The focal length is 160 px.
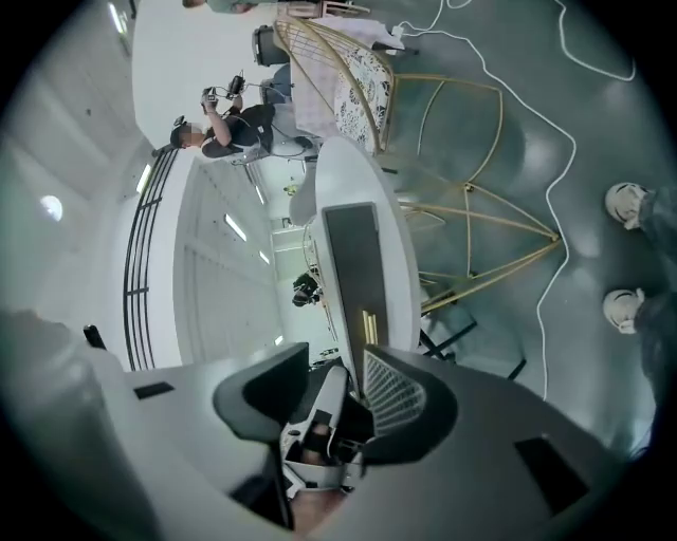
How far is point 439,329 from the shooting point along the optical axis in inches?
36.55

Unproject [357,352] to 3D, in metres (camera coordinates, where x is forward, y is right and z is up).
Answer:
(0.160, 0.022, -0.092)

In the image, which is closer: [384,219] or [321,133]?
[384,219]

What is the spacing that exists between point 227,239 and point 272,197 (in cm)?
319.8

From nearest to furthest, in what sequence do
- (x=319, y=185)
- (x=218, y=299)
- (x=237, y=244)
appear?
(x=319, y=185), (x=218, y=299), (x=237, y=244)

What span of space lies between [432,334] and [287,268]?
5.635m

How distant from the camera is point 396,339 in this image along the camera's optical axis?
0.490 feet

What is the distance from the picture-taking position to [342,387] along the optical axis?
0.533 ft

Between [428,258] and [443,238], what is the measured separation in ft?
0.606

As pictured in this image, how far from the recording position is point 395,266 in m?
0.132

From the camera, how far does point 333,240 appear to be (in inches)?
5.35

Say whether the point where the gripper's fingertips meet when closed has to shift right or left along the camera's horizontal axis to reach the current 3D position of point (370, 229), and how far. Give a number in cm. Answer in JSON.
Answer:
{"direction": "right", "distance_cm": 3.8}

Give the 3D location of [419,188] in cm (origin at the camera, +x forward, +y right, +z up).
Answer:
(86.6, 50.8, 48.5)

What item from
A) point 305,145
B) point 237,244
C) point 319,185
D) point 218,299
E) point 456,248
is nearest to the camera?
point 319,185

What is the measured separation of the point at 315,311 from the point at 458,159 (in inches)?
225.74

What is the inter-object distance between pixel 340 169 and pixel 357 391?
30.3cm

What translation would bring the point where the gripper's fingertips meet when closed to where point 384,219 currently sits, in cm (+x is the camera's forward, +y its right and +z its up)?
(2.4, 4.8, 9.4)

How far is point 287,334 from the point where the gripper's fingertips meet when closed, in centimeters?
618.8

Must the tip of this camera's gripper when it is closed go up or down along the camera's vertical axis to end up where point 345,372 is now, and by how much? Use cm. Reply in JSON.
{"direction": "down", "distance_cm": 8.1}

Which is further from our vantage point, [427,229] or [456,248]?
[427,229]

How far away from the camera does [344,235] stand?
13.7cm

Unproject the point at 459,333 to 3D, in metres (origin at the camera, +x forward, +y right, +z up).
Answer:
(0.610, 0.575, -0.312)

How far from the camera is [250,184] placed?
17.499 feet

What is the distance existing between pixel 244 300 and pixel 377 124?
4544 mm

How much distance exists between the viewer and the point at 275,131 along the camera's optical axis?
903 mm

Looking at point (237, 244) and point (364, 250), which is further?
point (237, 244)

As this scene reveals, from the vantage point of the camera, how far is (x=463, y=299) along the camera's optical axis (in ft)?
2.312
